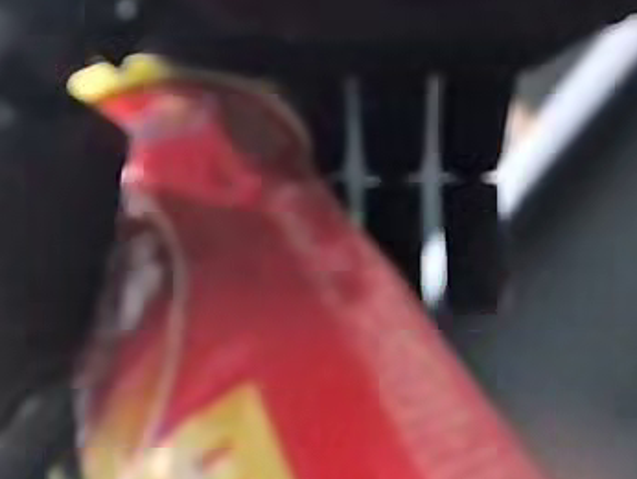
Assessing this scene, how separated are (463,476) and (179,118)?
0.060 metres

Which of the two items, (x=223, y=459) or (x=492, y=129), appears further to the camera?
(x=492, y=129)

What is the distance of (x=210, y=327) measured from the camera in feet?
0.224

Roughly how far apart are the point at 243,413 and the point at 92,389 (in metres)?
0.025

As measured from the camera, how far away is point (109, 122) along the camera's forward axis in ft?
0.220

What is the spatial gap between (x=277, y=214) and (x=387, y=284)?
18 mm

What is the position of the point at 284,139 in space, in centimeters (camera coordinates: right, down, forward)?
(-0.5, -1.5, 8.3)

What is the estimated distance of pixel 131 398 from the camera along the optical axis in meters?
0.070

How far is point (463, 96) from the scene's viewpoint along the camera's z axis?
10.0cm

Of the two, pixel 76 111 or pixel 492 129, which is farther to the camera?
pixel 492 129

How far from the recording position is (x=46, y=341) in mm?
73

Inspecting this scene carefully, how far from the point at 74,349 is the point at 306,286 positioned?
0.032m

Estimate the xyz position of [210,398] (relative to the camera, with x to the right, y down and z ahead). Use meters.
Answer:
(-0.012, 0.017, 0.064)

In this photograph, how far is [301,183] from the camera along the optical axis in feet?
0.260

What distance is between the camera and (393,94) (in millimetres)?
91

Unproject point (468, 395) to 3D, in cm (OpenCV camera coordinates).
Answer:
(1.9, 2.0, 7.0)

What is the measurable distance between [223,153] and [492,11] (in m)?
0.041

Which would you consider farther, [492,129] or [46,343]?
[492,129]

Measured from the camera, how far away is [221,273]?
0.071 m

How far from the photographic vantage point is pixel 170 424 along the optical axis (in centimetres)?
6.5
